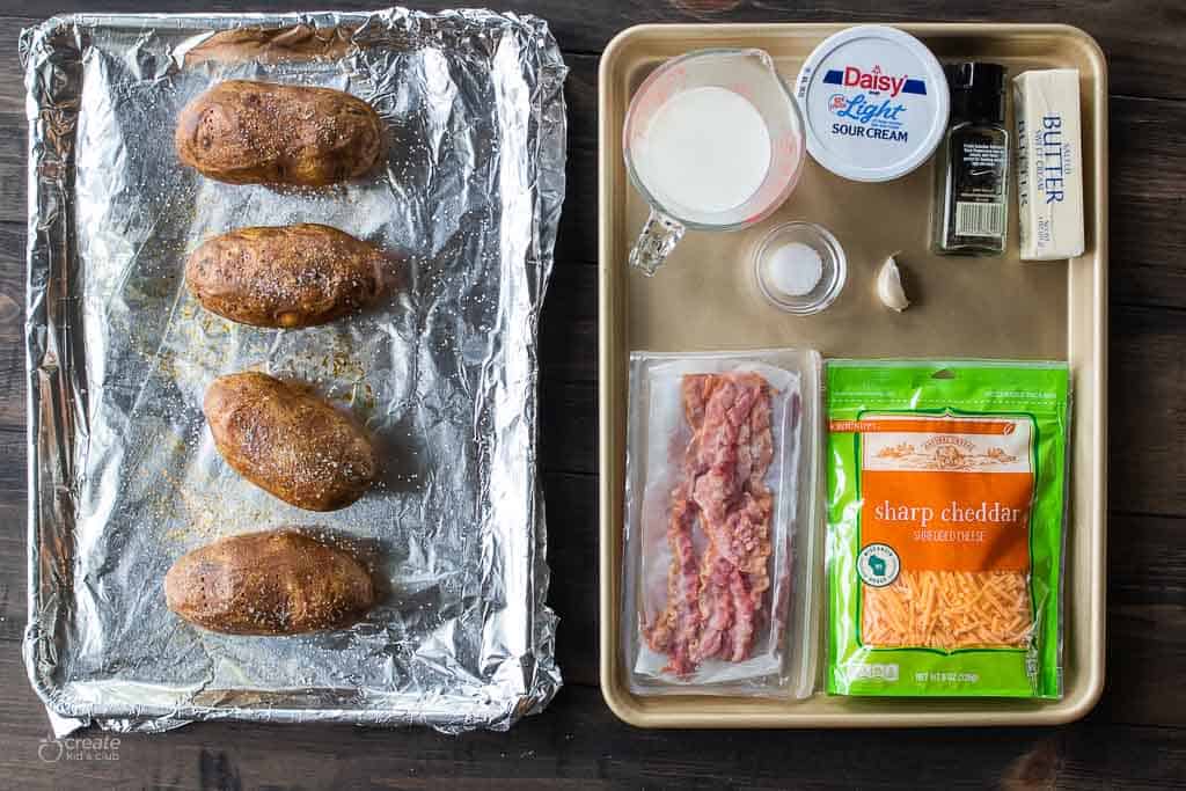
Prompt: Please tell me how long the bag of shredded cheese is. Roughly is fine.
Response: 217 millimetres

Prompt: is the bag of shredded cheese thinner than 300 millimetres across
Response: yes

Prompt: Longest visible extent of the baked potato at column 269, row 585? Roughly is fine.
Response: 135 millimetres

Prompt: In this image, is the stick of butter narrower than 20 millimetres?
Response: no

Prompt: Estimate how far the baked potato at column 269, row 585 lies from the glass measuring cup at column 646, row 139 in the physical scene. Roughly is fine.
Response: 371 millimetres

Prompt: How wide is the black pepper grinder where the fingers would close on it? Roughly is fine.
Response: 46 millimetres

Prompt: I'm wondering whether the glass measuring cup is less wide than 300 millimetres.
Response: yes

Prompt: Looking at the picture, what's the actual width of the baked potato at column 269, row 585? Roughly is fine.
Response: 66 millimetres

